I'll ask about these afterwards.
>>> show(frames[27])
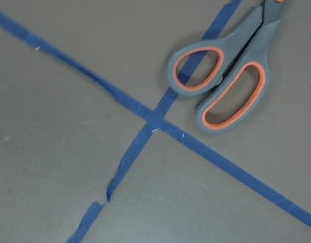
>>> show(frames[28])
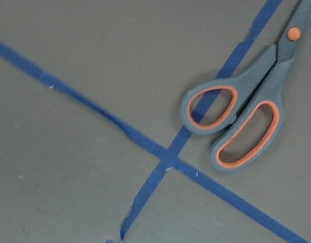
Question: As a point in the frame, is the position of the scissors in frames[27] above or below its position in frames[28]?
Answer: Above.

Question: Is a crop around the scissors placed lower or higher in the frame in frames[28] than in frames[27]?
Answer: Lower.

